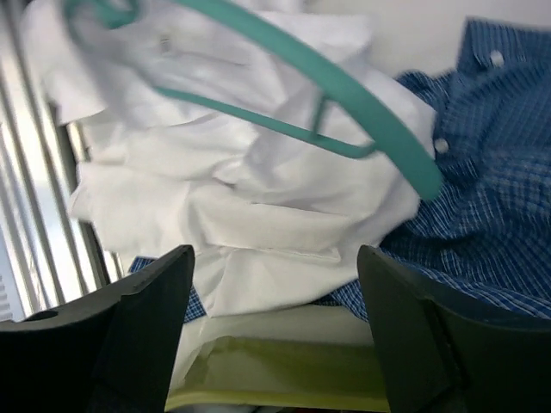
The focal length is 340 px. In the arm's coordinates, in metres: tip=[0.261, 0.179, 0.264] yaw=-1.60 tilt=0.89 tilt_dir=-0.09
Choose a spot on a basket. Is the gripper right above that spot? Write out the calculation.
Basket: pixel (258, 383)
Where the gripper would land: (264, 234)
Gap right in the picture ≈ -0.008 m
Gap up in the picture ≈ -0.111 m
Picture right, in the arm's axes = (cos(yaw), sin(yaw)) = (cos(-1.60), sin(-1.60)) = (-0.029, -1.000)
Picture up, in the arm's axes = (-sin(yaw), cos(yaw)) = (1.000, -0.029)
Move = gap right * picture right + gap up * picture up = -0.008 * (-0.029, -1.000) + (-0.111) * (1.000, -0.029) = (-0.111, 0.011) m
Target = tip + move = (0.261, 0.179) + (-0.111, 0.011) = (0.150, 0.190) m
Distance to move = sqrt((-0.111)^2 + 0.011^2) = 0.112 m
Lined up (within 0.02 m)? 0.112 >= 0.02, so no
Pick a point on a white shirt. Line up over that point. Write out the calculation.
White shirt: pixel (258, 206)
Where the gripper would land: (264, 234)
Gap right in the picture ≈ -0.006 m
Gap up in the picture ≈ 0.026 m
Picture right, in the arm's axes = (cos(yaw), sin(yaw)) = (cos(-1.60), sin(-1.60)) = (-0.029, -1.000)
Picture up, in the arm's axes = (-sin(yaw), cos(yaw)) = (1.000, -0.029)
Move = gap right * picture right + gap up * picture up = -0.006 * (-0.029, -1.000) + 0.026 * (1.000, -0.029) = (0.026, 0.005) m
Target = tip + move = (0.261, 0.179) + (0.026, 0.005) = (0.287, 0.184) m
Distance to move = sqrt(0.026^2 + 0.005^2) = 0.026 m
Lined up before the move (within 0.02 m)? 0.026 >= 0.02, so no
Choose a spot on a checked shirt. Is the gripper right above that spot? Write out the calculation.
Checked shirt: pixel (491, 197)
Where the gripper would land: (264, 234)
Gap right in the picture ≈ 0.170 m
Gap up in the picture ≈ 0.029 m
Picture right, in the arm's axes = (cos(yaw), sin(yaw)) = (cos(-1.60), sin(-1.60)) = (-0.029, -1.000)
Picture up, in the arm's axes = (-sin(yaw), cos(yaw)) = (1.000, -0.029)
Move = gap right * picture right + gap up * picture up = 0.170 * (-0.029, -1.000) + 0.029 * (1.000, -0.029) = (0.024, -0.171) m
Target = tip + move = (0.261, 0.179) + (0.024, -0.171) = (0.285, 0.008) m
Distance to move = sqrt(0.024^2 + (-0.171)^2) = 0.173 m
Lined up (within 0.02 m)? 0.173 >= 0.02, so no
